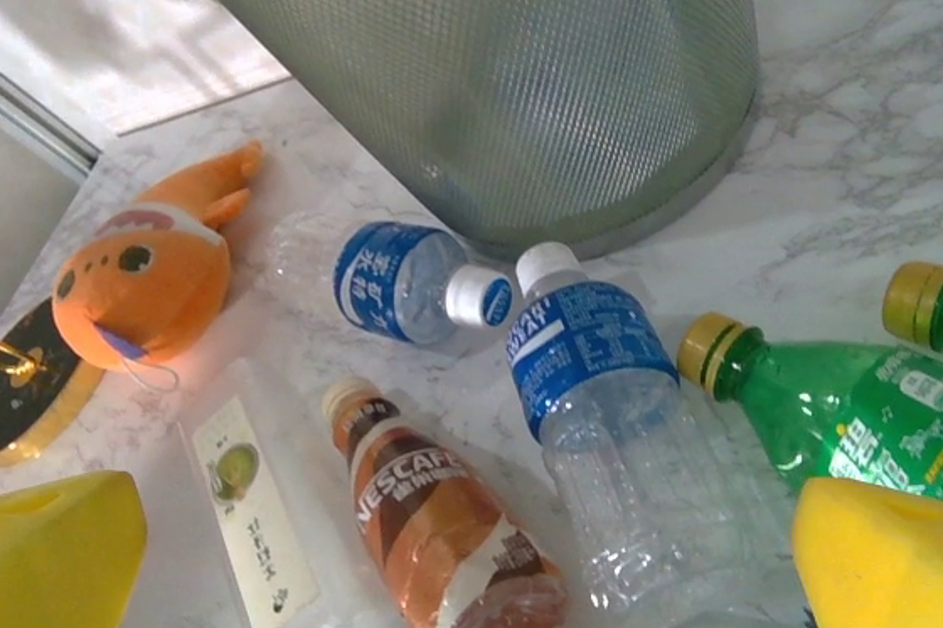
tool tip to the green bottle at (942,308) along axis - 0.134 m
range to the blue-labelled bottle at (630,463) from gripper tips - 0.150 m
left or right the green bottle at (942,308) - right
